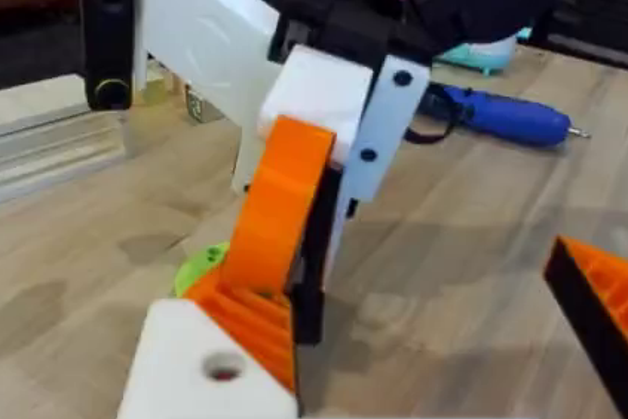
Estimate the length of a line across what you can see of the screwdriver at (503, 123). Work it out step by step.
Real span ≈ 4.4 cm
Opposite edges: (500, 138), (510, 99)
Span in the image = √((510 - 500)² + (138 - 99)²) = 40 px
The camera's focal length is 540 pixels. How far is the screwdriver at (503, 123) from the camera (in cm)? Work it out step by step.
Depth = focal length × real span / span in the image = 540 × 4.4 / 40 = 59.4 cm
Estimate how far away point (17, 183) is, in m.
0.481
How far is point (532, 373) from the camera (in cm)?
35.8
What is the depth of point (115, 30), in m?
0.280
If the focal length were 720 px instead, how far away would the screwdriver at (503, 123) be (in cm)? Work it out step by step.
Depth = focal length × real span / span in the image = 720 × 4.4 / 40 = 79.2 cm
